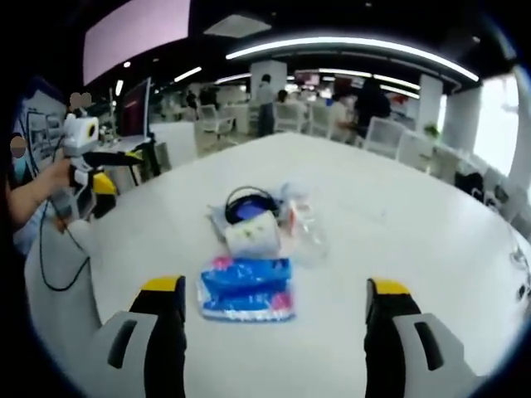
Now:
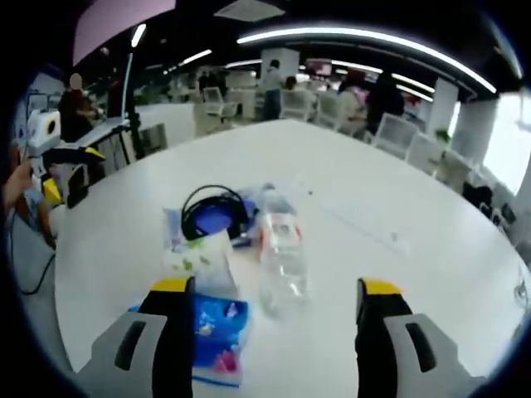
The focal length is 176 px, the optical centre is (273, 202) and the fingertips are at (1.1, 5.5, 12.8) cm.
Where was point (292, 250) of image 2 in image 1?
[314, 221]
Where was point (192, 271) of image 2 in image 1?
[252, 237]
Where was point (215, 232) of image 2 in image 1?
[262, 213]
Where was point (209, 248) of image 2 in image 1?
[262, 221]
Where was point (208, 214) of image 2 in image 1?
[245, 208]
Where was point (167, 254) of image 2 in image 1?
[228, 230]
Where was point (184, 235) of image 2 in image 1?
[230, 223]
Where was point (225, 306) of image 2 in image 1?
[272, 264]
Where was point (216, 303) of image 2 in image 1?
[266, 263]
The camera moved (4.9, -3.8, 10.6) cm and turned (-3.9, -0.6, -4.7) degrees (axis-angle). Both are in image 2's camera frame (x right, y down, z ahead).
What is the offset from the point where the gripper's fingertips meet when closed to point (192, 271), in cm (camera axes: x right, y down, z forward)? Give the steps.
Match in image 1: (252, 237)
Lens distortion: too large to triangulate
Depth: about 15.1 cm
Right of the camera: about -8.0 cm
Down from the camera: about 6.8 cm
Offset = (right, down, depth) - fingertips = (-8.0, 6.8, 15.1) - (1.1, 5.5, 12.8) = (-9.1, 1.3, 2.3) cm
Between the fingers? no
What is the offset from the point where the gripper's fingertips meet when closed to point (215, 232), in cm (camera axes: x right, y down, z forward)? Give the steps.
Match in image 1: (262, 213)
Lens distortion: too large to triangulate
Depth: about 25.0 cm
Right of the camera: about -8.7 cm
Down from the camera: about 4.4 cm
Offset = (right, down, depth) - fingertips = (-8.7, 4.4, 25.0) - (1.1, 5.5, 12.8) = (-9.8, -1.1, 12.2) cm
Between the fingers? no
